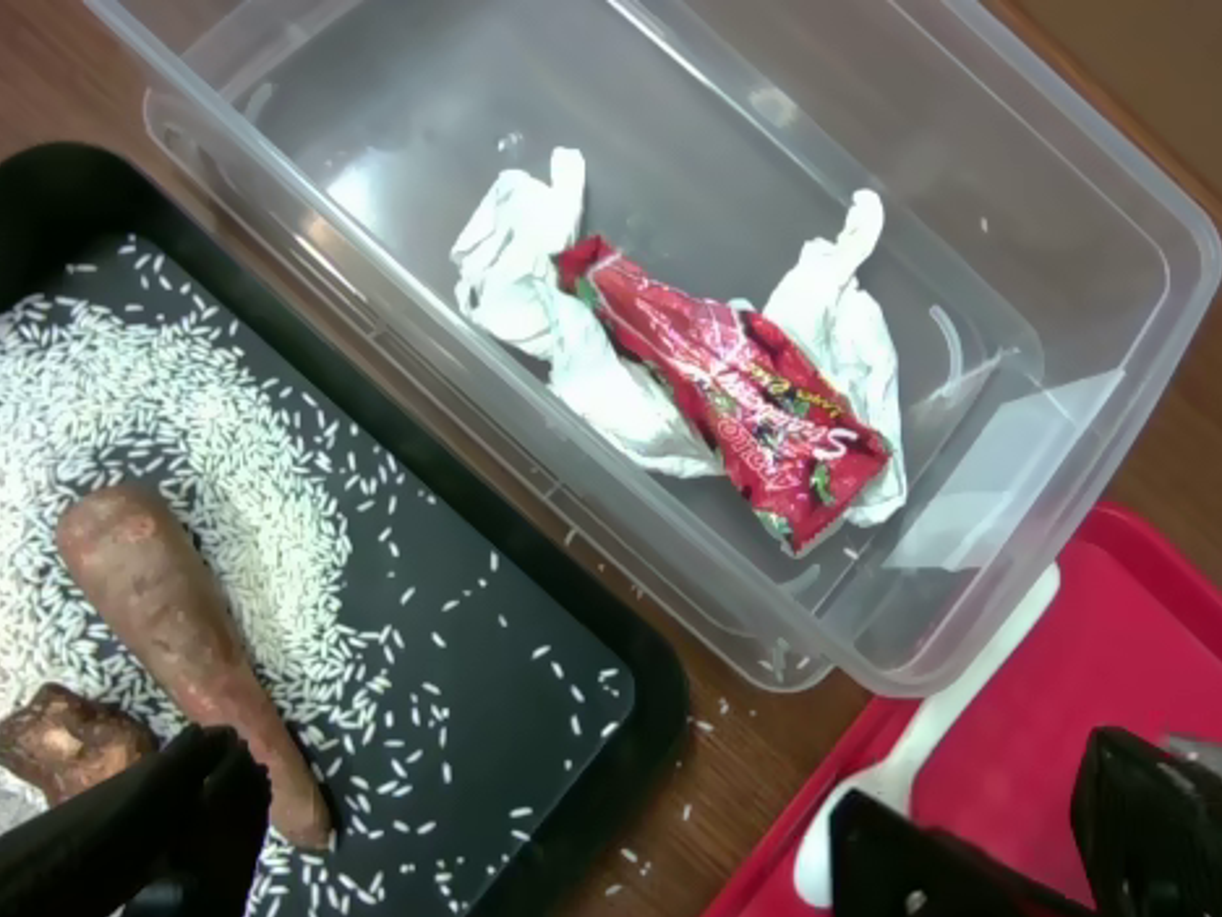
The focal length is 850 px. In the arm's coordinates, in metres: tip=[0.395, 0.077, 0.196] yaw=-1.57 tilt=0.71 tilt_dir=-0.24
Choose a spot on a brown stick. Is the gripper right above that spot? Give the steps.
Brown stick: at (176, 615)
Spot straight below the gripper: (544, 708)
Error right in the image: about -0.111 m
Error up in the image: about 0.026 m
Image right, in the arm's axes = (cos(yaw), sin(yaw)) = (cos(-1.57), sin(-1.57)) = (0.001, -1.000)
Image up, in the arm's axes = (-sin(yaw), cos(yaw)) = (1.000, 0.001)
Move = error right * image right + error up * image up = -0.111 * (0.001, -1.000) + 0.026 * (1.000, 0.001) = (0.026, 0.111) m
New position = tip + move = (0.395, 0.077) + (0.026, 0.111) = (0.421, 0.188) m
Length of the move = sqrt(0.026^2 + 0.111^2) = 0.114 m
Lined up (within 0.02 m)? 0.114 >= 0.02, so no
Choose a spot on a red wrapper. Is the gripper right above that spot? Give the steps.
Red wrapper: at (735, 393)
Spot straight below the gripper: (544, 708)
Error right in the image: about 0.060 m
Error up in the image: about 0.108 m
Image right, in the arm's axes = (cos(yaw), sin(yaw)) = (cos(-1.57), sin(-1.57)) = (0.001, -1.000)
Image up, in the arm's axes = (-sin(yaw), cos(yaw)) = (1.000, 0.001)
Move = error right * image right + error up * image up = 0.060 * (0.001, -1.000) + 0.108 * (1.000, 0.001) = (0.108, -0.060) m
New position = tip + move = (0.395, 0.077) + (0.108, -0.060) = (0.503, 0.017) m
Length of the move = sqrt(0.108^2 + (-0.060)^2) = 0.124 m
Lined up (within 0.02 m)? 0.124 >= 0.02, so no
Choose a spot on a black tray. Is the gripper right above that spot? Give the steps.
Black tray: at (620, 706)
Spot straight below the gripper: (544, 708)
Error right in the image: about 0.027 m
Error up in the image: about 0.001 m
Image right, in the arm's axes = (cos(yaw), sin(yaw)) = (cos(-1.57), sin(-1.57)) = (0.001, -1.000)
Image up, in the arm's axes = (-sin(yaw), cos(yaw)) = (1.000, 0.001)
Move = error right * image right + error up * image up = 0.027 * (0.001, -1.000) + 0.001 * (1.000, 0.001) = (0.001, -0.027) m
New position = tip + move = (0.395, 0.077) + (0.001, -0.027) = (0.396, 0.050) m
Length of the move = sqrt(0.001^2 + (-0.027)^2) = 0.027 m
Lined up (within 0.02 m)? 0.027 >= 0.02, so no
